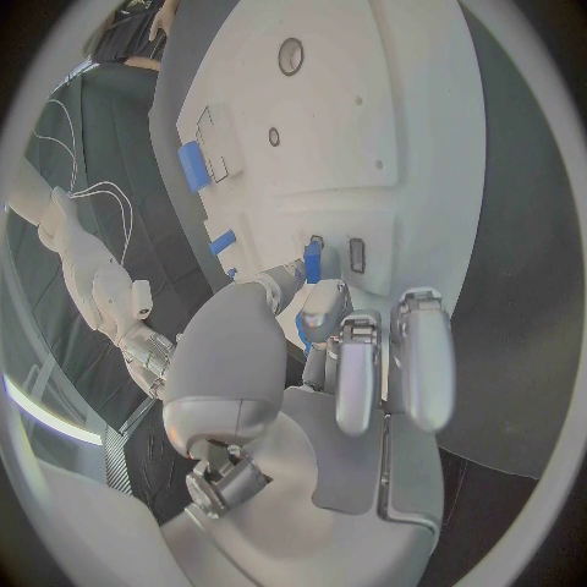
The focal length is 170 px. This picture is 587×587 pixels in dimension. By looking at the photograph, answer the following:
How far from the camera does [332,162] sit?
0.092m

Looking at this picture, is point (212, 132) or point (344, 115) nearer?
point (344, 115)

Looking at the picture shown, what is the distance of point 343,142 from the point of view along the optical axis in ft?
0.264

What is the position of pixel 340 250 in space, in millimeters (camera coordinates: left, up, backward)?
(-35, 29, -126)

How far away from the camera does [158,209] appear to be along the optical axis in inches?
28.70

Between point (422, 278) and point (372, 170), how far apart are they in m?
0.067

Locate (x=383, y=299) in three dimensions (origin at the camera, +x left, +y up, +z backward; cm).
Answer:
(-7.3, -0.2, -12.7)

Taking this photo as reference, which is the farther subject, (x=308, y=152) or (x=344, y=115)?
(x=308, y=152)

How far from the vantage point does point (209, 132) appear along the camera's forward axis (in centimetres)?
13.3

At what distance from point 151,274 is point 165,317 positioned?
268 millimetres

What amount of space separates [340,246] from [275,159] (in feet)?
0.259

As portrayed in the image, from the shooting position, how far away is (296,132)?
0.095 metres

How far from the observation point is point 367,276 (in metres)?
0.121

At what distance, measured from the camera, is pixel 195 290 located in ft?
3.635

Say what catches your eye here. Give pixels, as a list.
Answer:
- board (416, 110)
- blue peg (314, 259)

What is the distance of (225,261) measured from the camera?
30.0 cm

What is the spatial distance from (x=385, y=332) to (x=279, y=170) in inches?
5.94

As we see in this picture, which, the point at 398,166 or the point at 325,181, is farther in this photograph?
the point at 325,181
